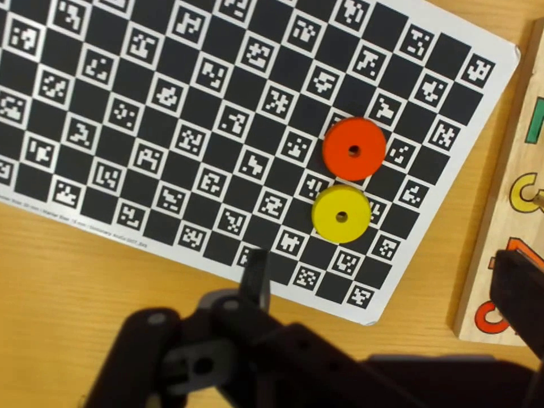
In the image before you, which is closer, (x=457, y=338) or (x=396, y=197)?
(x=396, y=197)

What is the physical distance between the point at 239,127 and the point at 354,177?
0.244 feet

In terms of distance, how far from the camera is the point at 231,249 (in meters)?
0.28

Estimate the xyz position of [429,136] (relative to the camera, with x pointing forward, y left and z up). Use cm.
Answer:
(24.5, -9.6, 4.1)

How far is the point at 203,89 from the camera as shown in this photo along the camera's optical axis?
0.24 metres

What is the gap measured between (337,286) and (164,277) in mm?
118

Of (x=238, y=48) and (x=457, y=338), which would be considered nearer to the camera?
(x=238, y=48)

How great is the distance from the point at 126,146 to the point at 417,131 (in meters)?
0.17

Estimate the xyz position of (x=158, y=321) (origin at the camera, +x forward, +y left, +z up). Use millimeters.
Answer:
(107, 28, -30)

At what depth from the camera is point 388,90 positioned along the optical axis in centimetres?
23.8

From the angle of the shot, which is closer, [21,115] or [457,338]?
[21,115]

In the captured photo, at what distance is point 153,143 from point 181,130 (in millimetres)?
19

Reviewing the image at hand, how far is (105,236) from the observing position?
275 mm

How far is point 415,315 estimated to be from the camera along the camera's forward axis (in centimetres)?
29.3

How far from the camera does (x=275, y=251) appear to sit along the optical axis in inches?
10.78

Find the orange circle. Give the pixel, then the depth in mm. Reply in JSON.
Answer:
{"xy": [362, 164], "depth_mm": 242}

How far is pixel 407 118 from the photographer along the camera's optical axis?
0.795 feet

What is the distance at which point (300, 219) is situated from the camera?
0.27 meters
